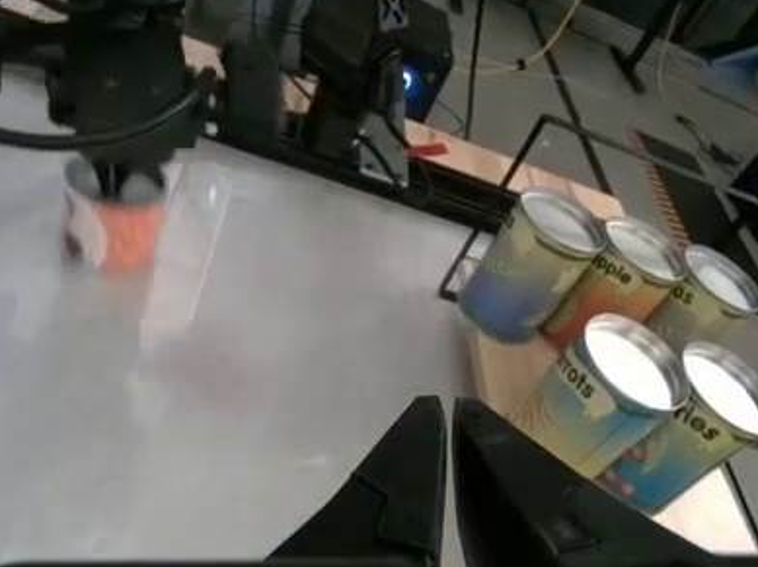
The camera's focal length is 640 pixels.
**Question:** Work out how far the small red-and-green-labelled can at (712,299) is from the camera's viewpoint. Answer in cm. Return JSON.
**Answer:** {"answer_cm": 45.0}

**Question:** What does the labelled can at (548,242) measure across (cm)? Return JSON.
**Answer:** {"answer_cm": 6.0}

**Question:** Find the depth of the labelled can at (548,242). Answer in cm. Return JSON.
**Answer:** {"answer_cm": 41.8}

